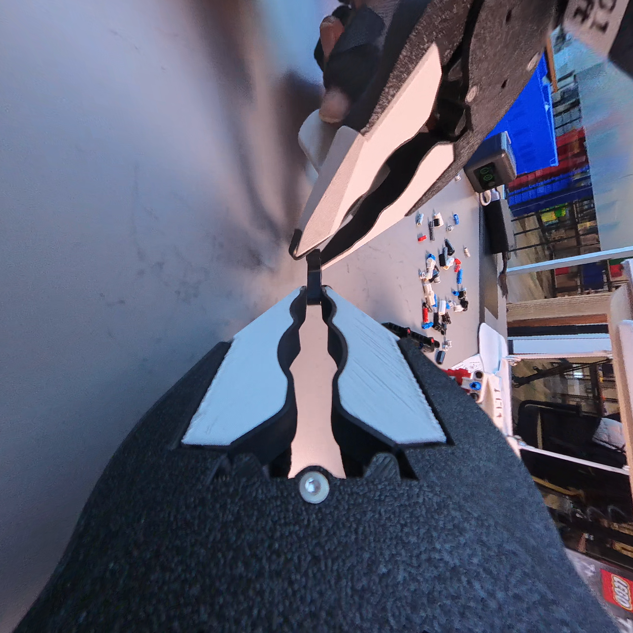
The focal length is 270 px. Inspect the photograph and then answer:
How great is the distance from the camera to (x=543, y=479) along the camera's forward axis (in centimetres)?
169.2

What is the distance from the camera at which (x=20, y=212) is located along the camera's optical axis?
9.0 cm

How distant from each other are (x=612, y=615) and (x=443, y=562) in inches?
19.48

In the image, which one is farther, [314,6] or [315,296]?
[314,6]

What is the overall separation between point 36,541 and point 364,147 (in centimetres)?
18.5

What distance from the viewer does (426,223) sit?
32.2cm

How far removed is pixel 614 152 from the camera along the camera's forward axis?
3.311 meters

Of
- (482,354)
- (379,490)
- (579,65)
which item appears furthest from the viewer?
(579,65)

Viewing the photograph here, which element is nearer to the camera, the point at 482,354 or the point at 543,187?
the point at 482,354

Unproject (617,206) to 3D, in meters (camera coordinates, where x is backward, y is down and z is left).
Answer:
(-3.132, -1.297, -3.555)

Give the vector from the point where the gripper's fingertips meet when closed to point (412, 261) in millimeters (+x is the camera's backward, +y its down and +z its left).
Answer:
(-135, -45, -105)

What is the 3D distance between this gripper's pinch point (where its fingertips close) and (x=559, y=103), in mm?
6235

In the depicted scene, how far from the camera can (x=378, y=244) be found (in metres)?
0.244

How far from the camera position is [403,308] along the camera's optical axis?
26.4 centimetres

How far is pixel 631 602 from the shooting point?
295 millimetres

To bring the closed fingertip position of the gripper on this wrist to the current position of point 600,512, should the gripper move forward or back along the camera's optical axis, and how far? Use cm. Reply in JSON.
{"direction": "forward", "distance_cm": 118.0}

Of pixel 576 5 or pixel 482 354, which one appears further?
pixel 482 354

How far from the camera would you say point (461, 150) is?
0.153 m

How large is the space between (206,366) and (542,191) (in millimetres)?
5441

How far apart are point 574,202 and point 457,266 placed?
4.937 metres

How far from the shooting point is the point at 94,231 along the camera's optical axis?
0.103m

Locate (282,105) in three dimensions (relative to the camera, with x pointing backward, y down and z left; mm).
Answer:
(-177, -140, 23)

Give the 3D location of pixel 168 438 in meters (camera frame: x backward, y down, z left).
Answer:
(-0.064, 0.029, 0.036)

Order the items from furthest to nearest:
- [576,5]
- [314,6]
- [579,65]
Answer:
[579,65] > [314,6] > [576,5]

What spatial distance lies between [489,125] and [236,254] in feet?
0.514

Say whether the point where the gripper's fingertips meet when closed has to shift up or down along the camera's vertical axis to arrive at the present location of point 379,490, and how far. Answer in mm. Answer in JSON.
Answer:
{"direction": "down", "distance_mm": 48}
